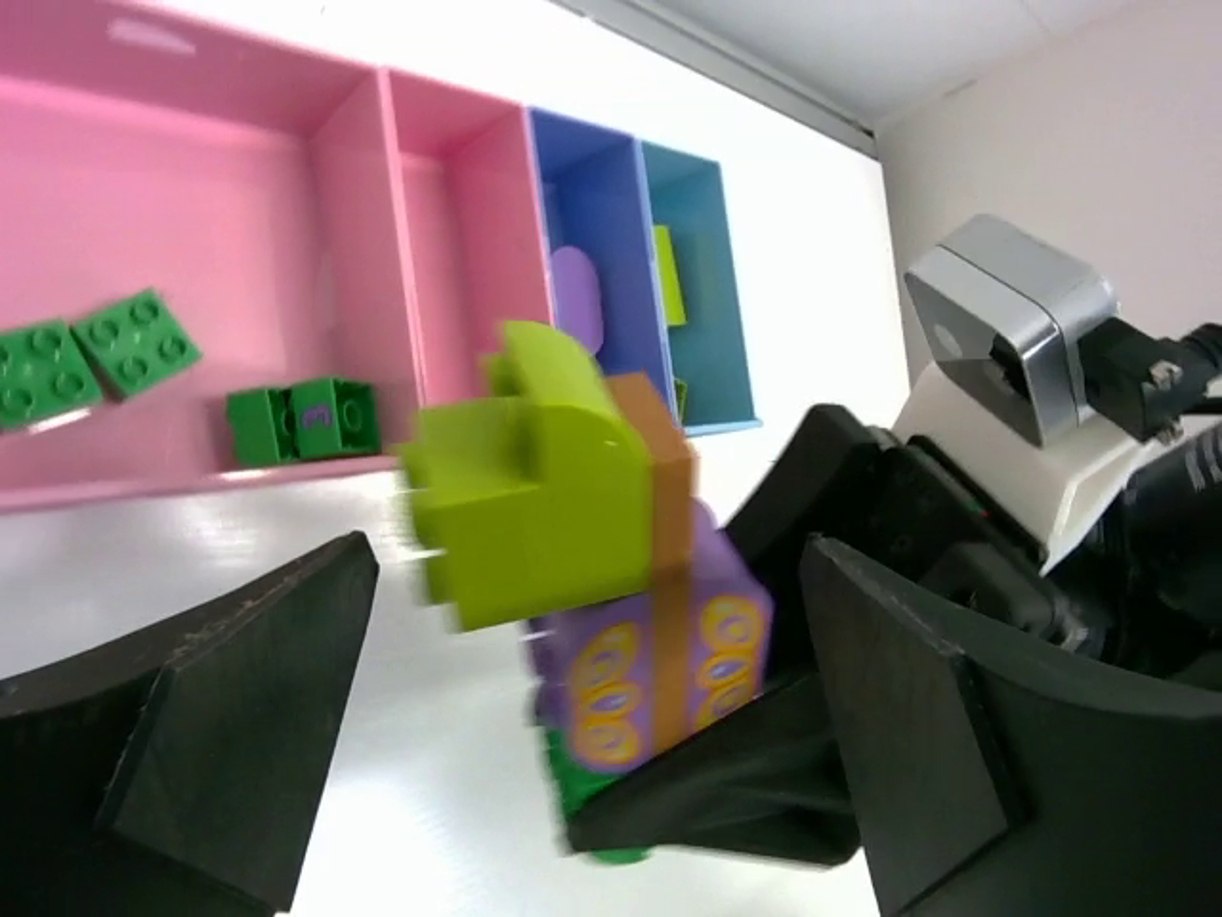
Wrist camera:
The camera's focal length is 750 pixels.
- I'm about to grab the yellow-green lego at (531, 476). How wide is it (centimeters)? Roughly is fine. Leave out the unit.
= 4
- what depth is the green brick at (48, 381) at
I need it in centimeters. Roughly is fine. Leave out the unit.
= 26
